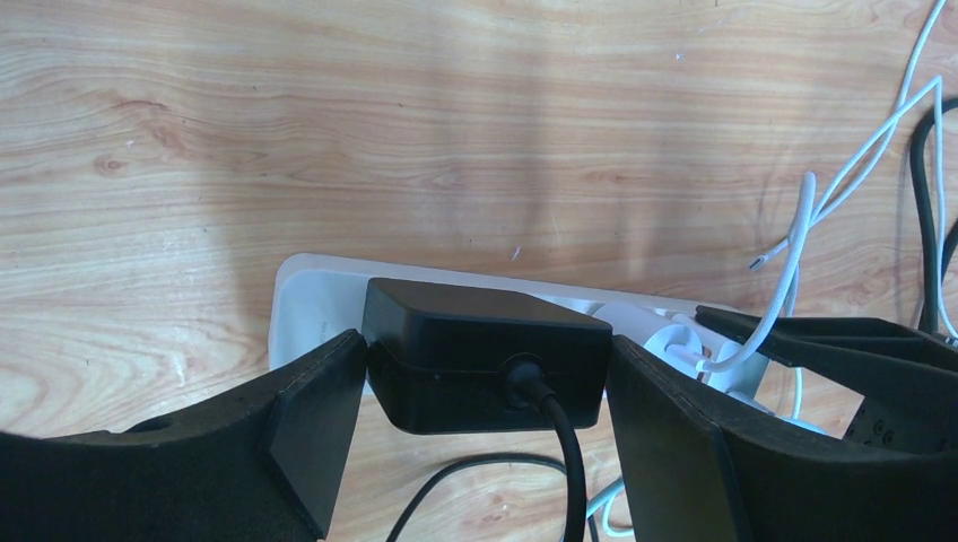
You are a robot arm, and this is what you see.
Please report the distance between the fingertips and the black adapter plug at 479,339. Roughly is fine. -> ~0.03 m
